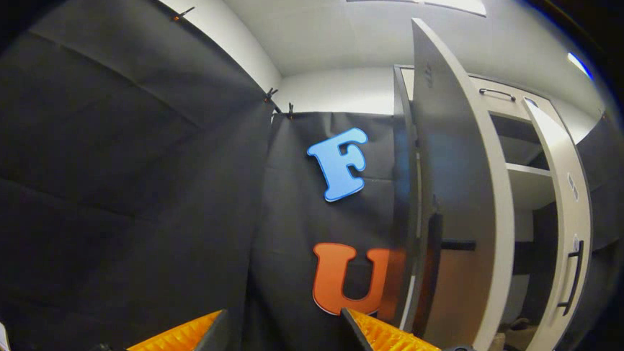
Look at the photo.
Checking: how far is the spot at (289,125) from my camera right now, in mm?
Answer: The depth is 1161 mm.
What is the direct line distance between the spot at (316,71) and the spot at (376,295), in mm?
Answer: 2182 mm
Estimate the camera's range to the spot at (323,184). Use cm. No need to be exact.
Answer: Estimated at 99 cm.
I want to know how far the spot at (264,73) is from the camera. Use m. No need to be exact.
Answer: Around 1.87 m.
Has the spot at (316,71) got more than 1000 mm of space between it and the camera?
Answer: yep
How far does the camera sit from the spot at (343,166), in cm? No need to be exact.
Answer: Approximately 101 cm.
